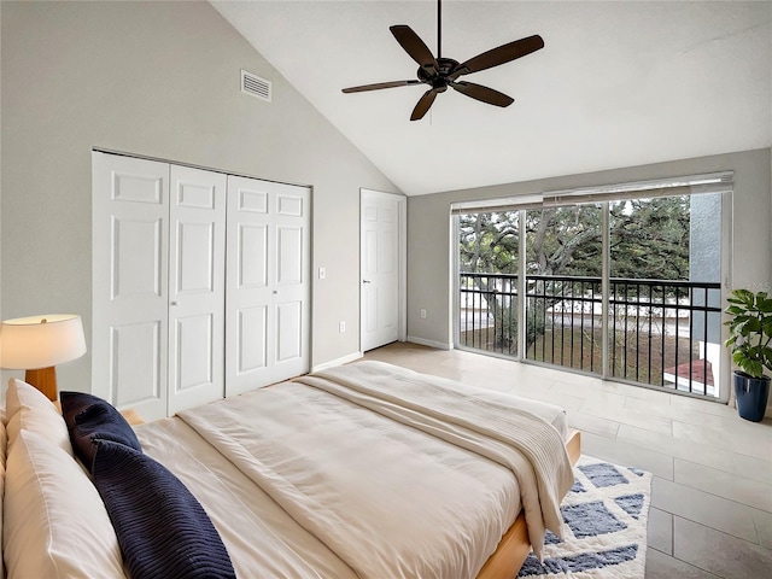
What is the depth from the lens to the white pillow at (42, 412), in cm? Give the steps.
Opposite edges: (10, 379), (10, 447)
Real span parallel to the image plane ≈ 22.2 cm
Apparent span = 447 - 379 = 68 px
Focal length ≈ 380 px
Distance from the camera = focal length * real span / apparent span = 380 * 22.2 / 68 = 124.1 cm
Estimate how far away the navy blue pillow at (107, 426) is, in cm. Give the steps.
Opposite edges: (61, 391), (91, 470)
Real span parallel to the image plane ≈ 28.3 cm
Apparent span = sqrt((91 - 61)^2 + (470 - 391)^2) = 85 px
Distance from the camera = focal length * real span / apparent span = 380 * 28.3 / 85 = 126.5 cm
